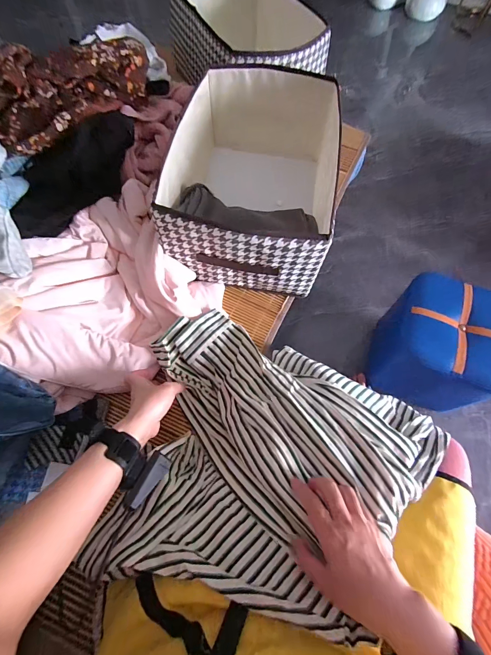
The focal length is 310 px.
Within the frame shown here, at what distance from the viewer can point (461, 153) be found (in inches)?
53.46

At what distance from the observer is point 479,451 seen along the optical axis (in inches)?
35.35

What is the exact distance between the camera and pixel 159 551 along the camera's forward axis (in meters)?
0.363

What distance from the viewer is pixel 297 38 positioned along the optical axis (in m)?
0.913

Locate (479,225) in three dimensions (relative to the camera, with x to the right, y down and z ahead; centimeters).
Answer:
(98.3, -42.9, 128.2)

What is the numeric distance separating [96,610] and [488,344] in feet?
2.989

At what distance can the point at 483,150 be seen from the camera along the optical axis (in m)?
1.345

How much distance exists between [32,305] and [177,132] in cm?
39.0

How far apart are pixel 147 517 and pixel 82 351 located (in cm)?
27.1

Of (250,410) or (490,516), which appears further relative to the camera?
(490,516)

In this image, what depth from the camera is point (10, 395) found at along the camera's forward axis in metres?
0.436

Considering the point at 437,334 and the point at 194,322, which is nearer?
the point at 194,322

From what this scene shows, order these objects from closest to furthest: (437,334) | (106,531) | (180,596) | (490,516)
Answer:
(180,596) → (106,531) → (437,334) → (490,516)

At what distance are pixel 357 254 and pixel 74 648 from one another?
3.982ft

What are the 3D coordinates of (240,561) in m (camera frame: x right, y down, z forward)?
(-0.005, 0.275, 0.359)

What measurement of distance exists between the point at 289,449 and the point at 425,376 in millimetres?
543

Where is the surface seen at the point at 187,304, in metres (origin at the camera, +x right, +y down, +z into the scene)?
(-0.104, -0.042, 0.545)

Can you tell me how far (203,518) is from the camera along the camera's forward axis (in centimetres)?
39.2

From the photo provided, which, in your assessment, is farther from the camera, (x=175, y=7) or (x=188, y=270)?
(x=175, y=7)

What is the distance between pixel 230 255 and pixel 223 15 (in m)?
0.939

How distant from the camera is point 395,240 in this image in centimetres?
124.1

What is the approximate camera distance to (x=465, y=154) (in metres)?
1.345

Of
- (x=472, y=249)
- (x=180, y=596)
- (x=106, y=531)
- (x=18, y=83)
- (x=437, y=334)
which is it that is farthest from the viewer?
(x=472, y=249)
